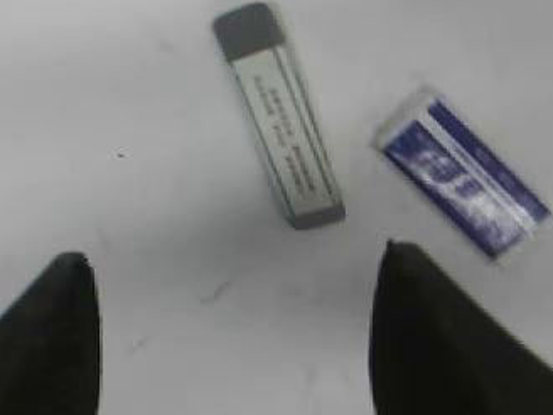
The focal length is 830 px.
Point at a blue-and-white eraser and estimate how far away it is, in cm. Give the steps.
Position in the image: (464, 176)
Endpoints: (394, 110), (523, 239)
Apparent size = √((523 − 394)² + (239 − 110)²) = 182 px
True size ≈ 4.7 cm
Distance from the camera = focal length × true size / apparent size = 830 × 4.7 / 182 = 21.4 cm
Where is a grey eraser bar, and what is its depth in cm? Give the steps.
Position in the image: (279, 115)
Endpoints: (241, 8), (321, 225)
Apparent size = √((321 − 241)² + (225 − 8)²) = 231 px
True size ≈ 6.4 cm
Distance from the camera = focal length × true size / apparent size = 830 × 6.4 / 231 = 23.0 cm
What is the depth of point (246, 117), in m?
0.226
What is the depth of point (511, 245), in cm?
21.7
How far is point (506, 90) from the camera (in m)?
0.216
